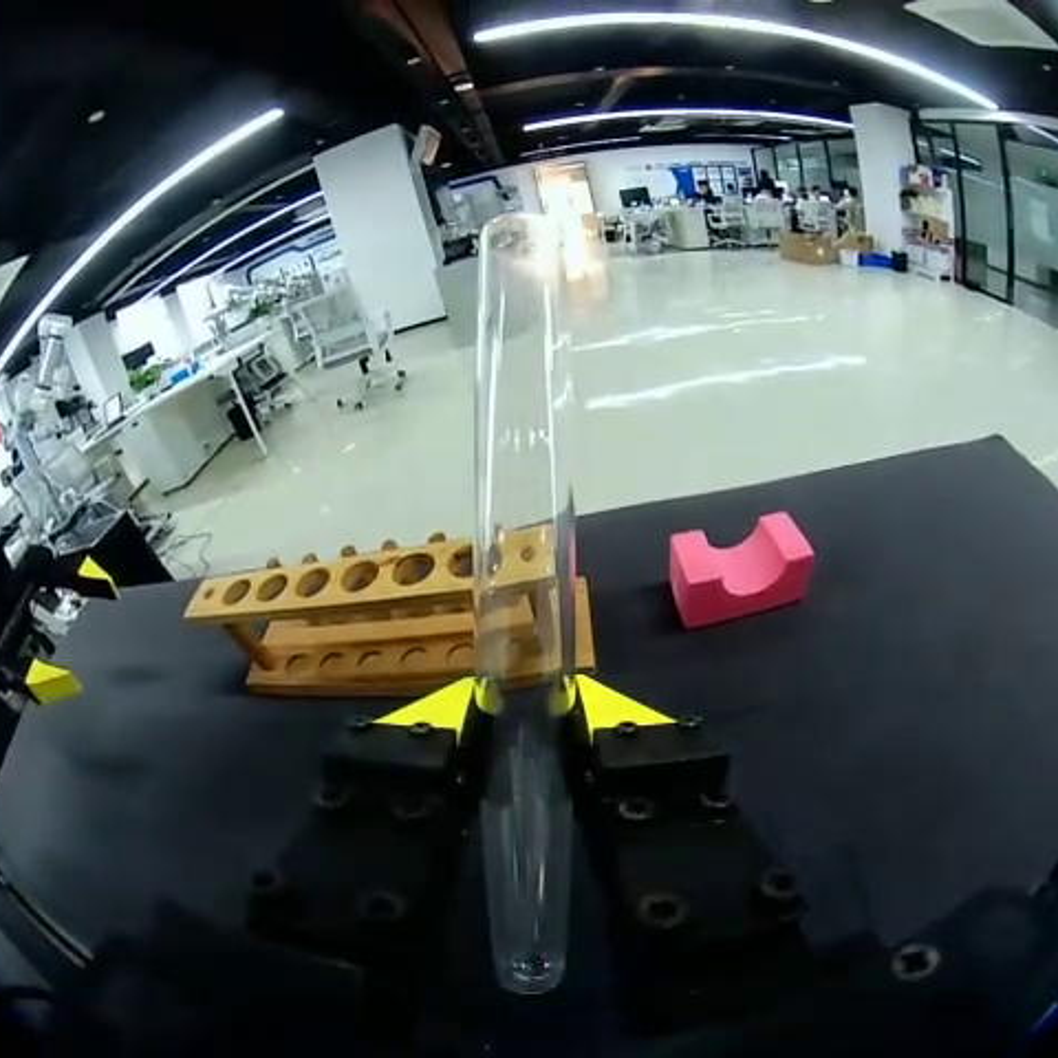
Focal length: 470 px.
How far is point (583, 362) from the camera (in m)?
2.901
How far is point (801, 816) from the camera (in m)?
0.152
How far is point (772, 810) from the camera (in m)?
0.159
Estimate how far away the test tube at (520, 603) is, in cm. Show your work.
Physical size ≈ 2.0 cm
Edge pixels: (474, 603), (574, 603)
Size in pixels = 574 - 474 = 100 px
Depth = focal length × physical size / size in pixels = 470 × 2.0 / 100 = 9.4 cm
